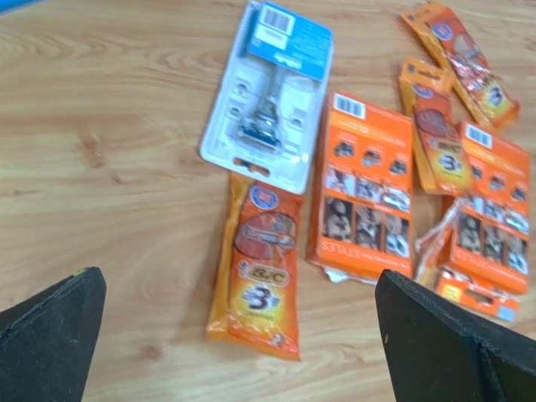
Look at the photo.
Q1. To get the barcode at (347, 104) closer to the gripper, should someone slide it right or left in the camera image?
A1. Left

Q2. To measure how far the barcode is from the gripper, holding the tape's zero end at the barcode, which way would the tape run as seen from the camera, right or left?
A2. Left

